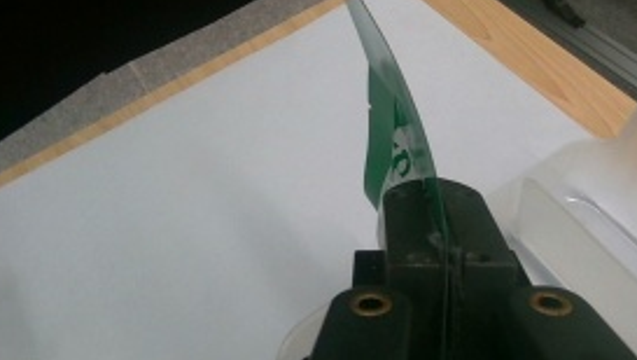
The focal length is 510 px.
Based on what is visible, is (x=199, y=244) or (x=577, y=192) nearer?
(x=577, y=192)

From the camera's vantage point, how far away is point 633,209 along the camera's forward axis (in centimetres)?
27.3

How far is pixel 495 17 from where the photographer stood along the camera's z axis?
1.430ft

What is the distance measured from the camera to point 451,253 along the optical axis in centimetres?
8.3

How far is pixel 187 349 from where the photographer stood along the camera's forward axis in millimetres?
319

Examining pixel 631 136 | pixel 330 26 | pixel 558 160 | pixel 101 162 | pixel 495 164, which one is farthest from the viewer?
pixel 330 26

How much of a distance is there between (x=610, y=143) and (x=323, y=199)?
0.19m

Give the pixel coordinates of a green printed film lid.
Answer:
(393, 148)

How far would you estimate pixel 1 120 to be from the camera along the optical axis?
1182 mm

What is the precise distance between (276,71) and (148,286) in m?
0.20

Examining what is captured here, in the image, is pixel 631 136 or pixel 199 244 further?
pixel 199 244

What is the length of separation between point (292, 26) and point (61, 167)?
22.9 cm

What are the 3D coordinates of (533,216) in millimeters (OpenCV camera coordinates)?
(120, 20, 271)

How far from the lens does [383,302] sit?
0.07 meters

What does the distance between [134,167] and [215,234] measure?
3.85 inches

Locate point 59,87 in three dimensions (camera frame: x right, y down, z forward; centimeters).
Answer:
(-56.8, -20.3, 120.6)

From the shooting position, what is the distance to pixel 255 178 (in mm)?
379

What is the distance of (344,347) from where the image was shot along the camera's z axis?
0.210 feet
